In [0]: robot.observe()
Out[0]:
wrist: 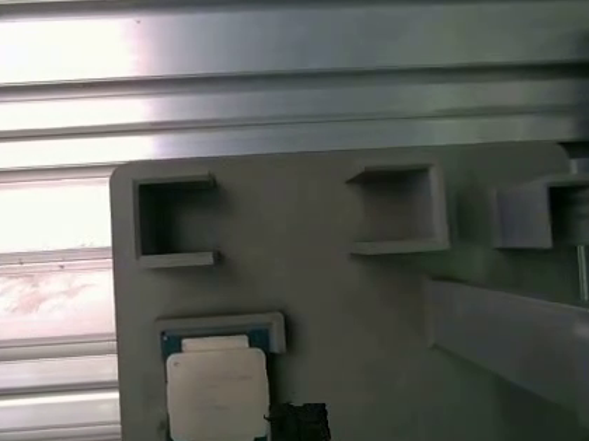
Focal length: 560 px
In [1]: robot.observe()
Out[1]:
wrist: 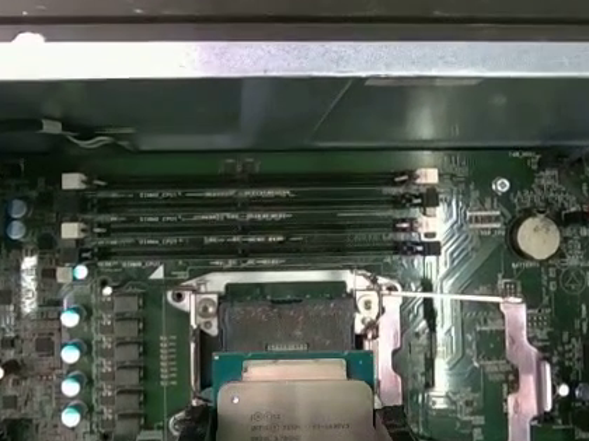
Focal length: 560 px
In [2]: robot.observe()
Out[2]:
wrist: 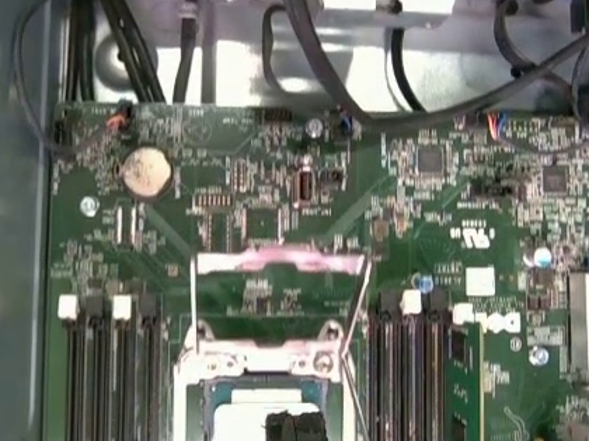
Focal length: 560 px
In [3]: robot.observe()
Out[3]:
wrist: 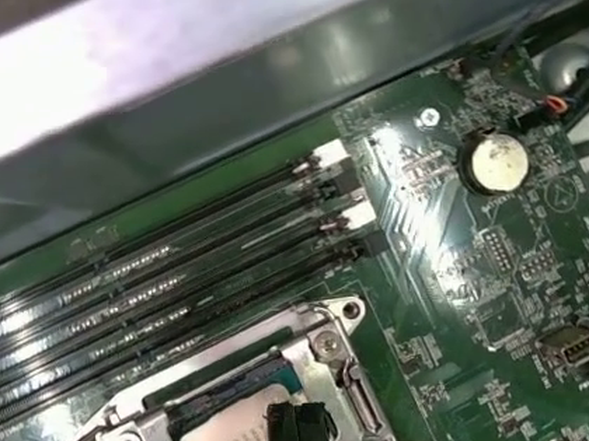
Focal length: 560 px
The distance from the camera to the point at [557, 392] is 198 mm.
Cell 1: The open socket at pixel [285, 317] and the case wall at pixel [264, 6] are 167 mm apart.
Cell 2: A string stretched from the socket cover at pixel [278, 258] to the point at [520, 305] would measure 110 mm.
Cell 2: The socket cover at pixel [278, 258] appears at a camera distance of 237 mm.
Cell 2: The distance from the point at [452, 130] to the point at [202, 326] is 139 mm.
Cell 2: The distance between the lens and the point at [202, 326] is 230 mm.
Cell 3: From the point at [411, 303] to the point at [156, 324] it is 84 mm.
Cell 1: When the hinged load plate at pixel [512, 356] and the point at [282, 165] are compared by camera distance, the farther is the point at [282, 165].
